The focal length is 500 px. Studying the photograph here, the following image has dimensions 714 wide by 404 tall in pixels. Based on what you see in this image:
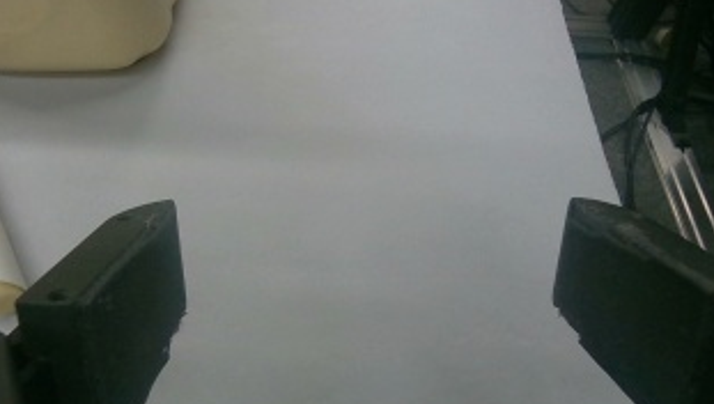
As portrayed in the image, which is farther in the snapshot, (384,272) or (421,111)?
(421,111)

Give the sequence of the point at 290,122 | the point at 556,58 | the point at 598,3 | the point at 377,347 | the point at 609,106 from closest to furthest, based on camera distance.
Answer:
the point at 377,347, the point at 290,122, the point at 556,58, the point at 609,106, the point at 598,3

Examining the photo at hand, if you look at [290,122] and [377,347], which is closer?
[377,347]

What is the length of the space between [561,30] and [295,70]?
11.1cm

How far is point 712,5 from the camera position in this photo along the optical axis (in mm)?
1134

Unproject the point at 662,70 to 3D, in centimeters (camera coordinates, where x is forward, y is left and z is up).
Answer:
(116.9, -68.6, 29.6)

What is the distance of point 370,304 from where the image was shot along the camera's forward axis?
0.456ft

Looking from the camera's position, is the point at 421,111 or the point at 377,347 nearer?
the point at 377,347

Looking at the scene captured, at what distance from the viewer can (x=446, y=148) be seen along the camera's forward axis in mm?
171

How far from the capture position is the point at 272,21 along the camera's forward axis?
19.9 cm

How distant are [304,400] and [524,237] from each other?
83 millimetres

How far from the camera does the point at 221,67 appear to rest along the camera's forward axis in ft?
0.601

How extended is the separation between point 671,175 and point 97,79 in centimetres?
119.2

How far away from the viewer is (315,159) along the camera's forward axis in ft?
0.538

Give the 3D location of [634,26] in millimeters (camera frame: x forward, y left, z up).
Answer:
(1289, -686, 434)

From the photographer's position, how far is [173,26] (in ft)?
0.636

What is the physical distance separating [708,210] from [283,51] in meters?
1.138

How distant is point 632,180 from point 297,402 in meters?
1.137

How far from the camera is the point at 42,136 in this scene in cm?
16.0

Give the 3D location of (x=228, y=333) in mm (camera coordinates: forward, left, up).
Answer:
(129, 34, -35)

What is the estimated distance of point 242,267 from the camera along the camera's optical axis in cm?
14.0

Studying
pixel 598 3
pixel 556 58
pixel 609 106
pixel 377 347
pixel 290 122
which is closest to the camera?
pixel 377 347

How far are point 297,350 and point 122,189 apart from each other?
7.5cm
